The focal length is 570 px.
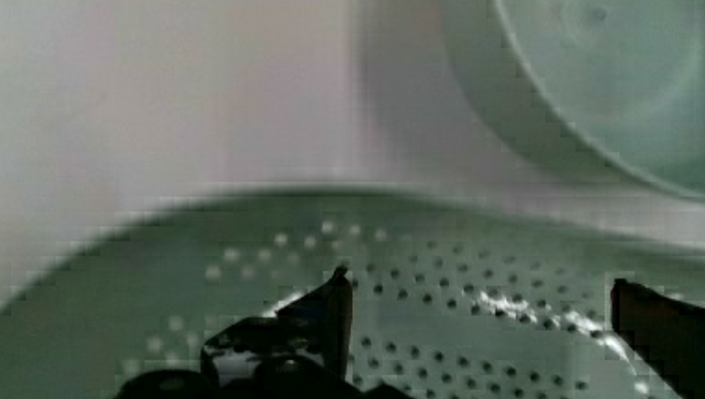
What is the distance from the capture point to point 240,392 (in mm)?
101

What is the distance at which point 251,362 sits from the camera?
0.344 ft

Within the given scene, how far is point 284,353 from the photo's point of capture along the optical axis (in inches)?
4.27

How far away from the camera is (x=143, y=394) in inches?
3.64

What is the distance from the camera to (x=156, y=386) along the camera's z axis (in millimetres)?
94

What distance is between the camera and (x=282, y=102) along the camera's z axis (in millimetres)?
197

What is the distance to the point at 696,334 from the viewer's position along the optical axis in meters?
0.137

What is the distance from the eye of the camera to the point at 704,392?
13.4cm
